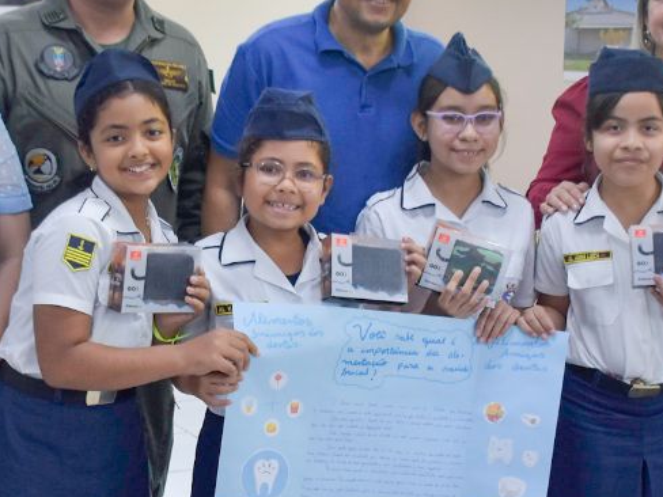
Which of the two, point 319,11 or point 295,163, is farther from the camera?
point 319,11

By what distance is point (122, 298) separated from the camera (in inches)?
83.5

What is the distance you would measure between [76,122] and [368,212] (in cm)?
58

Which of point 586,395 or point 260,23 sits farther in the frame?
point 260,23

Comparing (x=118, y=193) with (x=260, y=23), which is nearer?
(x=118, y=193)

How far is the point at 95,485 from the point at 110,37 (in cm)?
100

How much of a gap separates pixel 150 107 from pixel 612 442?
109 centimetres

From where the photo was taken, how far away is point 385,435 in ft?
7.73

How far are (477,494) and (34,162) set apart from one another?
111 centimetres

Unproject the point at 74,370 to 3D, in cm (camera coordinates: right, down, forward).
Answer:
(-44, 21, 211)

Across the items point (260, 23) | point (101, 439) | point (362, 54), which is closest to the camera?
point (101, 439)

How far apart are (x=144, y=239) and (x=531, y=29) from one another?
419 centimetres

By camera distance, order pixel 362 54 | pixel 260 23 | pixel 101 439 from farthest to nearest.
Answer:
pixel 260 23, pixel 362 54, pixel 101 439

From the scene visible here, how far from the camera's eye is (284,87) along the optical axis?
2643mm

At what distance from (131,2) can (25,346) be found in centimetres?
88

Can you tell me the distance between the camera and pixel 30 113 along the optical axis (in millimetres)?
2592

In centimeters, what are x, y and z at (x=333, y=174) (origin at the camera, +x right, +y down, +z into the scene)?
(0, -15, 257)

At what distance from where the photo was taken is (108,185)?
2245mm

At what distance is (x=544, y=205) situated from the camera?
8.46ft

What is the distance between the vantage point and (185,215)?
2.80 m

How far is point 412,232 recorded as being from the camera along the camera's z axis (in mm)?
2437

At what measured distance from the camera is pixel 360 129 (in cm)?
261

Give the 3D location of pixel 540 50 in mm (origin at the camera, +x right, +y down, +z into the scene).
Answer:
(968, -917, 6118)
